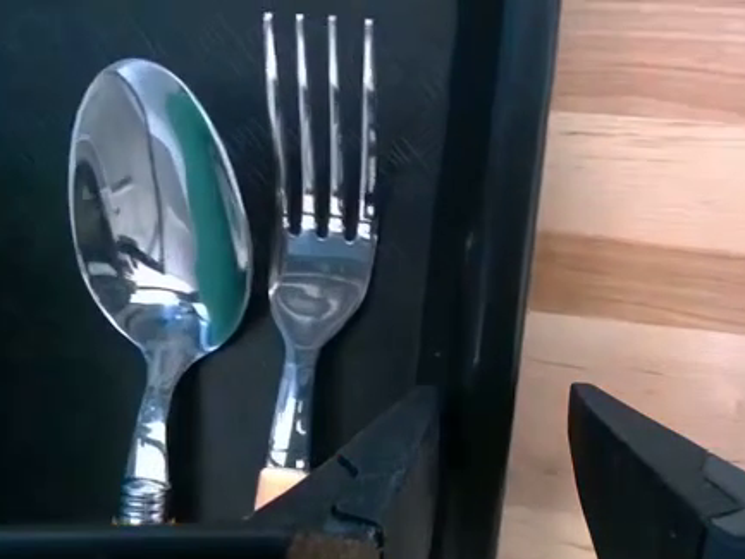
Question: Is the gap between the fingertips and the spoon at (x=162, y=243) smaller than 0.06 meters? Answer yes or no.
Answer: no

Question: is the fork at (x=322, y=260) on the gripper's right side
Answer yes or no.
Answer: no

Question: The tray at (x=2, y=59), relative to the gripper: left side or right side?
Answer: left

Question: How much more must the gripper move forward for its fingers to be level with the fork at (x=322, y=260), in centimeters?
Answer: approximately 2.3 centimeters

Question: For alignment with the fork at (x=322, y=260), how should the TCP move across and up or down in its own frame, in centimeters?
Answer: 4.0 centimeters left, then 2.3 centimeters up

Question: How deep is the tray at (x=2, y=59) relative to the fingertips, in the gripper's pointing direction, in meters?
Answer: approximately 0.054 meters

